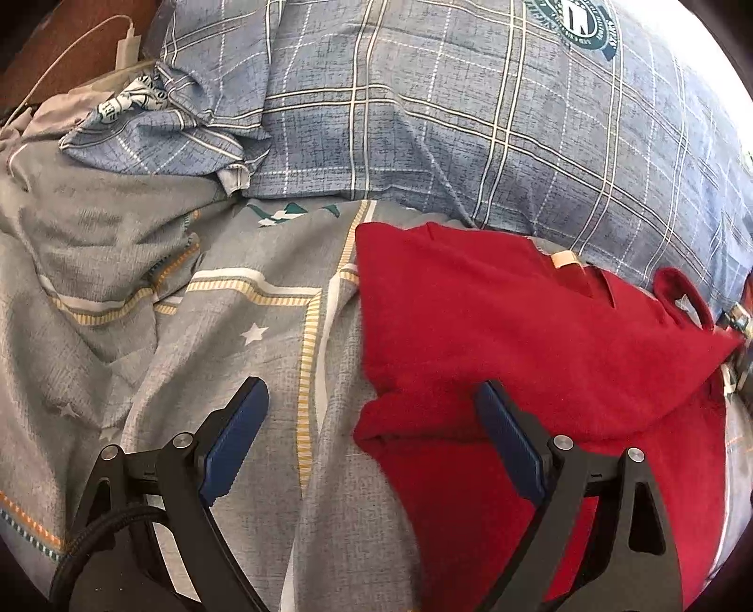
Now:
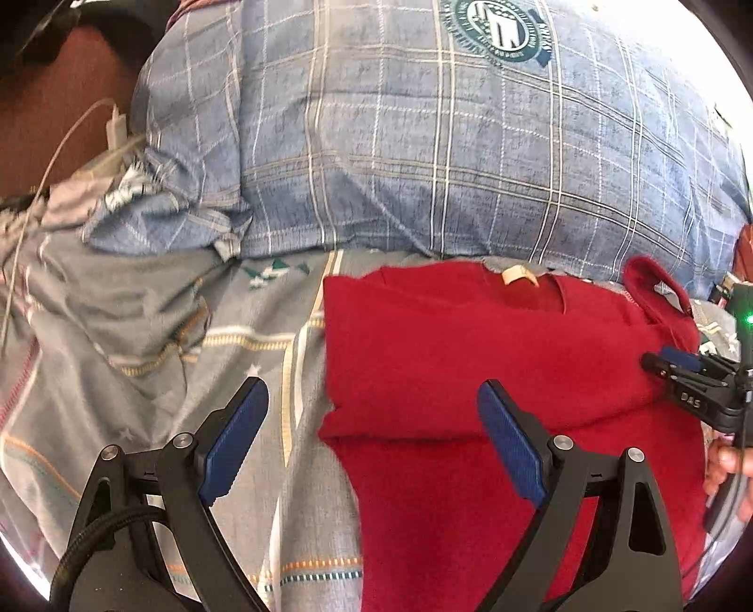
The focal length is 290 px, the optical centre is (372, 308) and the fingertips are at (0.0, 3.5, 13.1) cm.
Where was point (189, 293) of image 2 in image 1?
[178, 225]
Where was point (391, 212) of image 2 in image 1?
[440, 166]
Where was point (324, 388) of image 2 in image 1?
[359, 365]
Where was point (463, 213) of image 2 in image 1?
[518, 183]
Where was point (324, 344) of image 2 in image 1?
[359, 307]
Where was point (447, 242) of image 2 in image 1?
[492, 213]
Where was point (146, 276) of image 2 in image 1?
[128, 198]
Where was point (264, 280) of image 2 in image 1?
[276, 221]
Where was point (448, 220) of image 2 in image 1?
[500, 188]
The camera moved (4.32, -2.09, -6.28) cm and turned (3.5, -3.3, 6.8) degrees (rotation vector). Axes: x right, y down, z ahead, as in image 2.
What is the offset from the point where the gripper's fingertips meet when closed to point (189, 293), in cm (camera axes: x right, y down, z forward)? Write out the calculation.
Same point in image 1: (178, 225)
Lens distortion: too large to triangulate
Depth ≈ 26.8 cm
Right of the camera ≈ -19.7 cm
Down from the camera ≈ -1.6 cm
From the fingertips = (right, down, depth) − fingertips = (-19.7, -1.6, 26.8) − (0.0, 3.5, 13.1) = (-19.7, -5.1, 13.7) cm
Between the fingers? no
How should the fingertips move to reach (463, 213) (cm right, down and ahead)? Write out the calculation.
Same point in image 1: (518, 183)
Lens distortion: too large to triangulate
Depth ≈ 31.6 cm
Right of the camera ≈ 10.7 cm
Down from the camera ≈ -11.2 cm
From the fingertips = (right, down, depth) − fingertips = (10.7, -11.2, 31.6) − (0.0, 3.5, 13.1) = (10.7, -14.7, 18.5) cm
Between the fingers? no
